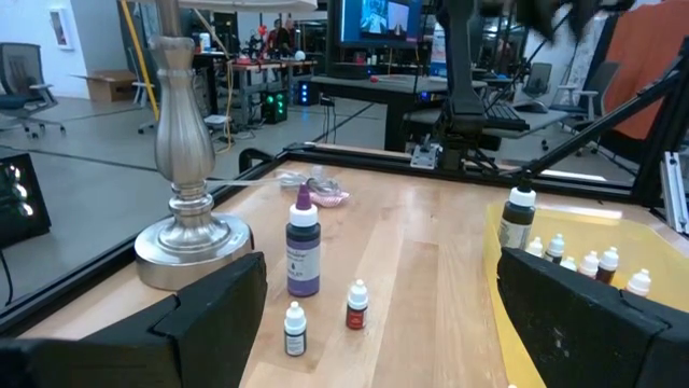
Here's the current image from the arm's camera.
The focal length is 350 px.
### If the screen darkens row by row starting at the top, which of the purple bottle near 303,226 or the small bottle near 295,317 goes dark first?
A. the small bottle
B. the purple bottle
B

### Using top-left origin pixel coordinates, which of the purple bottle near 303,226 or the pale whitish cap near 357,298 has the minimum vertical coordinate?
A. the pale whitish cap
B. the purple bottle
B

